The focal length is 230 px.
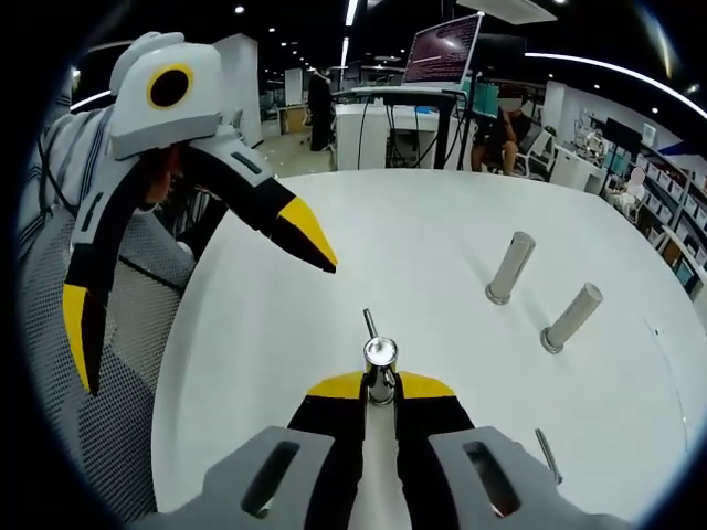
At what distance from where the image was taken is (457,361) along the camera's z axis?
146mm

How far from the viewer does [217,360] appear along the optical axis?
0.455 ft

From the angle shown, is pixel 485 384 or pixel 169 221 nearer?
pixel 485 384

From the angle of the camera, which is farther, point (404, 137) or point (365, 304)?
point (404, 137)

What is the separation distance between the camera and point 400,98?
0.420 meters

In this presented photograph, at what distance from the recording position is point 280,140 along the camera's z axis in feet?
12.943

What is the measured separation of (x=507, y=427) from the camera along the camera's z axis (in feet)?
0.345

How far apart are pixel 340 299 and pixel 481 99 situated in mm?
1687

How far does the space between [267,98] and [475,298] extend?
558.0cm

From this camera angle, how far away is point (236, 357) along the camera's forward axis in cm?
14.3

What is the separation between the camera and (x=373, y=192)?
13.30 inches

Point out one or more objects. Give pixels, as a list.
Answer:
- loose cotter pin (545, 455)

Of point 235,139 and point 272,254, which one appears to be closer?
point 235,139

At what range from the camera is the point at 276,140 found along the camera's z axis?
3.991 m

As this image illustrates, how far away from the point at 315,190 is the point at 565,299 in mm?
369

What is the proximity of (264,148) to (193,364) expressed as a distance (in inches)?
176.70

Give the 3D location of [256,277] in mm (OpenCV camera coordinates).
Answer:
(-106, 7, 204)

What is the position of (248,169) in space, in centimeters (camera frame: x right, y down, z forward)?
(-7.4, -6.2, 12.1)
